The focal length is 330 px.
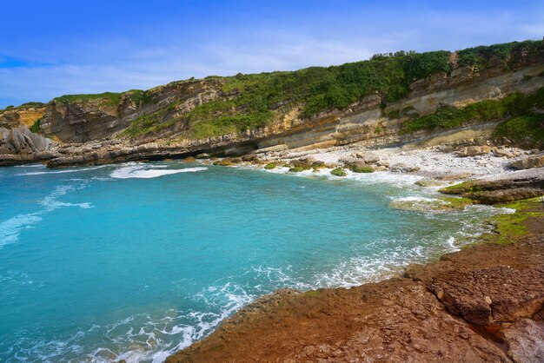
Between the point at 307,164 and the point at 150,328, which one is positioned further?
the point at 307,164

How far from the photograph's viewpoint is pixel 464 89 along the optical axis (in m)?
33.8

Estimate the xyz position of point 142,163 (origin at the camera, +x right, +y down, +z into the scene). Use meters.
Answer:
(-18.07, -2.48, 46.03)

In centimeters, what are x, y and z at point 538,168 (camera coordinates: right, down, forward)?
(1660, -84, 2062)

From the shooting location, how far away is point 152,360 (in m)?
7.70

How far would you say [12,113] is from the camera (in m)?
62.0

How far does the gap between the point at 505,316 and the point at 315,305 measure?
444 centimetres

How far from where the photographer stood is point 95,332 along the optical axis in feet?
29.3

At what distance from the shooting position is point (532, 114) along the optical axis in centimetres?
2928

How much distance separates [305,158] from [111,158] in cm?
2855

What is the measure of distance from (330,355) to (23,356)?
24.7 ft

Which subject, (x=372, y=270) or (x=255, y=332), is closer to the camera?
(x=255, y=332)

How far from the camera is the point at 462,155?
93.6 feet

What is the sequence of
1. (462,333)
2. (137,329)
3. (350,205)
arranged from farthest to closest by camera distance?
(350,205)
(137,329)
(462,333)

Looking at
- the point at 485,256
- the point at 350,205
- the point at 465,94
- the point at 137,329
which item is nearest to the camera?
the point at 137,329

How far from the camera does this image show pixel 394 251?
42.4 ft

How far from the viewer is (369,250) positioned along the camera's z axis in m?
13.2

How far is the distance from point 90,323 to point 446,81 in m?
37.0

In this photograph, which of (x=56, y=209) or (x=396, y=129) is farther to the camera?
(x=396, y=129)

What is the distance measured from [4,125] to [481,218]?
77.0 metres

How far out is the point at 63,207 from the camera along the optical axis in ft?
73.3

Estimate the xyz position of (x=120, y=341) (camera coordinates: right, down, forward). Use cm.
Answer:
(-387, 409, 845)

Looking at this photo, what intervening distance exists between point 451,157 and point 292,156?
16.9 m
